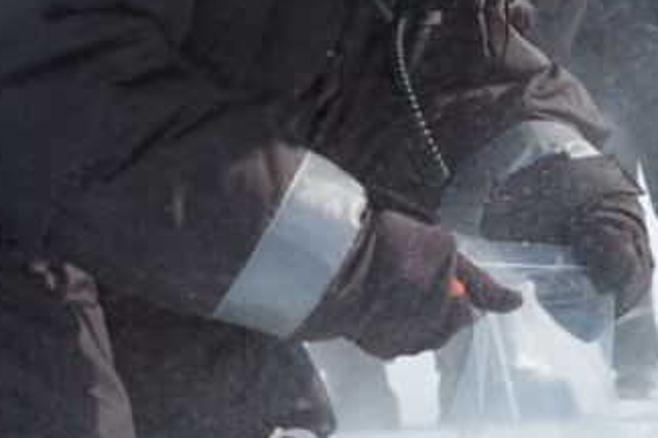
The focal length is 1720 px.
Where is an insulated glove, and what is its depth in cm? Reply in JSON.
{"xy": [405, 290], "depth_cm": 125.5}
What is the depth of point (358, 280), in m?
1.245
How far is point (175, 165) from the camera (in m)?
1.197
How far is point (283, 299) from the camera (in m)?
1.230
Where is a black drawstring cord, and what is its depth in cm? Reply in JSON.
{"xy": [415, 108], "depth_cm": 148.3}
